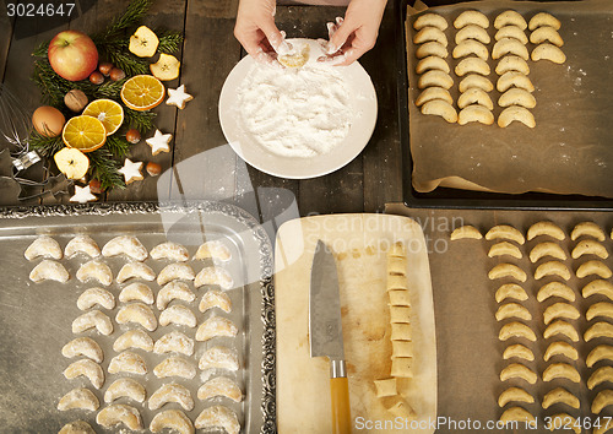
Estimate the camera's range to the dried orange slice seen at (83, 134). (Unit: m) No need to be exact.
1.03m
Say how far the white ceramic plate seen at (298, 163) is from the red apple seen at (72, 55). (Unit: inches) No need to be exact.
15in
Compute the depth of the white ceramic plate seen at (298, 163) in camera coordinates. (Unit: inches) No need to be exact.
39in
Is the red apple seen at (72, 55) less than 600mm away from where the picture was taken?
no
